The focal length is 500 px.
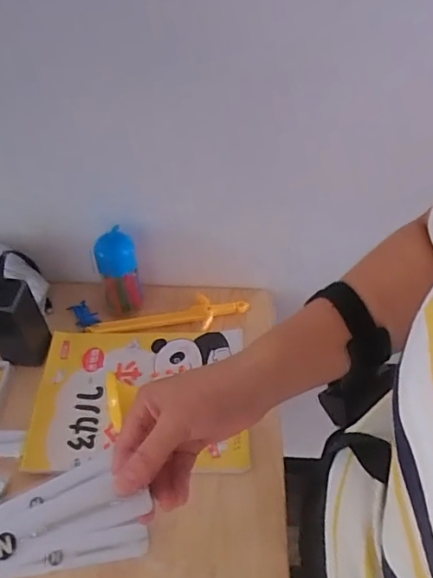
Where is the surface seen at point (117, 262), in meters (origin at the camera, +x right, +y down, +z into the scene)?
(-0.124, -0.034, 0.622)

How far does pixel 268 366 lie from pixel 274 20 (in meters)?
0.25

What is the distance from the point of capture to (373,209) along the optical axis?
0.59 meters

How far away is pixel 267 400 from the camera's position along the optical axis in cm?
37.4

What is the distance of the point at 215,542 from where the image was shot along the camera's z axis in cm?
53.4

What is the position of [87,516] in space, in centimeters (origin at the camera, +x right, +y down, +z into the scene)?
(-8.2, 14.4, 32.6)

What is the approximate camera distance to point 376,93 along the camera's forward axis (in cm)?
46.8

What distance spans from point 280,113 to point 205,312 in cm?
31.0

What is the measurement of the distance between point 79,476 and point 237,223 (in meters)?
0.36

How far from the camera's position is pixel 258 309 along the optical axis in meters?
0.74

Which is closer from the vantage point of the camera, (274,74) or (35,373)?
(274,74)

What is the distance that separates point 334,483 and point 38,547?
27.4cm

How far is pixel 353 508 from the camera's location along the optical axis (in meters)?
0.42

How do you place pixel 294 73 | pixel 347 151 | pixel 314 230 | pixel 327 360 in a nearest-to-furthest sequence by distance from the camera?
1. pixel 327 360
2. pixel 294 73
3. pixel 347 151
4. pixel 314 230

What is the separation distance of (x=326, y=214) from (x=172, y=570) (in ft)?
1.36

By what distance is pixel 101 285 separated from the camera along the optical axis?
718 millimetres

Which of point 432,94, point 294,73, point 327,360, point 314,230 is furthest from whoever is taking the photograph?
point 314,230

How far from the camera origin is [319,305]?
39.5 centimetres

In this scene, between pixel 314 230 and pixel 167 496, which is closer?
pixel 167 496

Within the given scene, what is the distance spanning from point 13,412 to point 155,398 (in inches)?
13.73

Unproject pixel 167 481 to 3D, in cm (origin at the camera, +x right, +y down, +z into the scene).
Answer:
(-3.4, 13.2, 35.2)

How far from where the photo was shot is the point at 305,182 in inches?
21.95
